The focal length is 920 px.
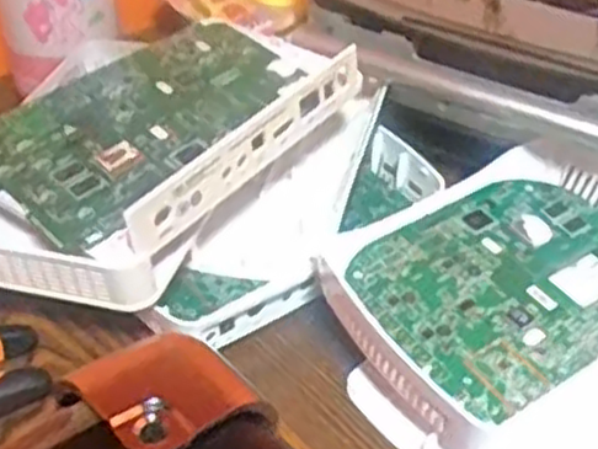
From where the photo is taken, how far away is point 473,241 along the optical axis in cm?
45.3

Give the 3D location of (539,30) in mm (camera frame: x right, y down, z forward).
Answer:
(126, -102, 482)

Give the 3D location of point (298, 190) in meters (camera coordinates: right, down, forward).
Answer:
(0.000, -0.018, 0.480)

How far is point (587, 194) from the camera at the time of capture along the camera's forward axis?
0.481 m

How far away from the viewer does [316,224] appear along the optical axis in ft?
1.489

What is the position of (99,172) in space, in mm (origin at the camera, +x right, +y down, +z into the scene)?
(-92, -24, 424)

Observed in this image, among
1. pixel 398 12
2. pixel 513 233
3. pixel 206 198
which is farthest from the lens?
pixel 398 12

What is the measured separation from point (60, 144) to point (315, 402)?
0.170 meters

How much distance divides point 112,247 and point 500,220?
0.194 m

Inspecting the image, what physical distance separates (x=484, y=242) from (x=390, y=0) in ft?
0.512

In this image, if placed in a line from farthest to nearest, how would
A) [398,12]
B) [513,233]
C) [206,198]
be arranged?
[398,12] > [513,233] > [206,198]

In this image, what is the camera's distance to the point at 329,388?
0.427m

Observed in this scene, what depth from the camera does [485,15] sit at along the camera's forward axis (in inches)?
19.58

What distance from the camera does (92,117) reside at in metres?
0.450

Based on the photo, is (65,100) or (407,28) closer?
(65,100)

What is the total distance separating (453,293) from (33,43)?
0.981 feet

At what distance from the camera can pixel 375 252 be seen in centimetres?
44.0

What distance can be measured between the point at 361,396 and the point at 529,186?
5.91 inches

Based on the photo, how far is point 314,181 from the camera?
477mm

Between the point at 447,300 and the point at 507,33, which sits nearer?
the point at 447,300

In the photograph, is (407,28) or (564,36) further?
(407,28)

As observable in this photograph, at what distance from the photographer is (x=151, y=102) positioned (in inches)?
17.92

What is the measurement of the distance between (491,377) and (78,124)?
22.9 cm
